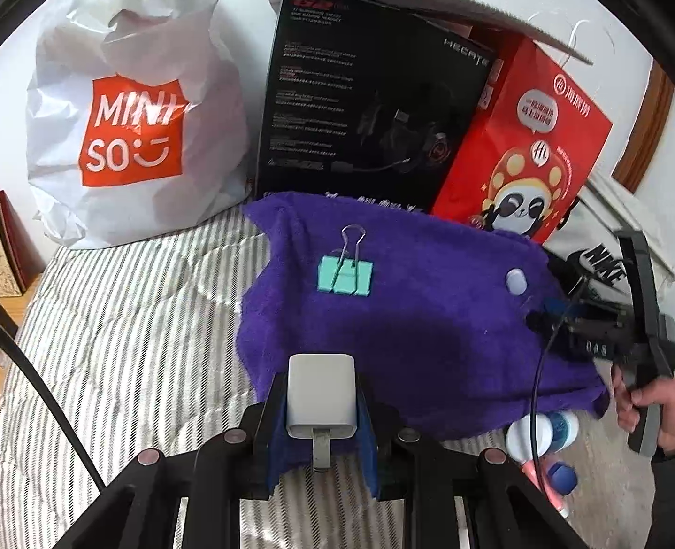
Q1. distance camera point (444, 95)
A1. 0.233m

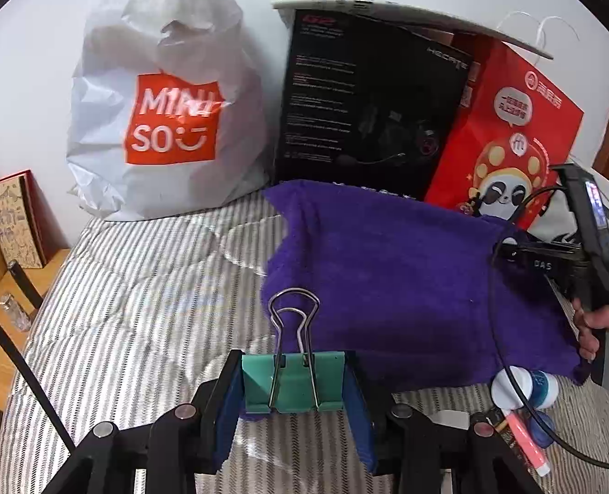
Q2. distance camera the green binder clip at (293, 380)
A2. 0.100m

